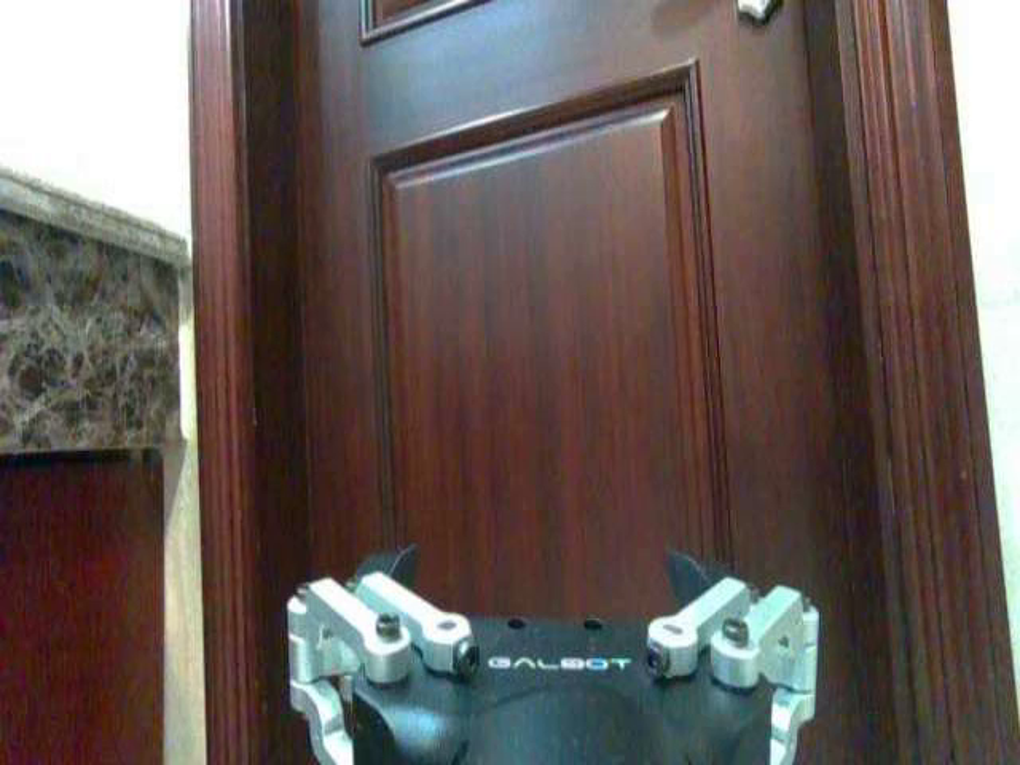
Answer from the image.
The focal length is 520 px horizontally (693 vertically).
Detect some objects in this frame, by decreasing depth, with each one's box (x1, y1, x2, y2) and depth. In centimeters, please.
- brown wooden door: [298, 0, 881, 762], 66.3 cm
- dark red wooden cabinet: [0, 456, 163, 765], 60.2 cm
- dark marble countertop: [0, 171, 188, 454], 58.3 cm

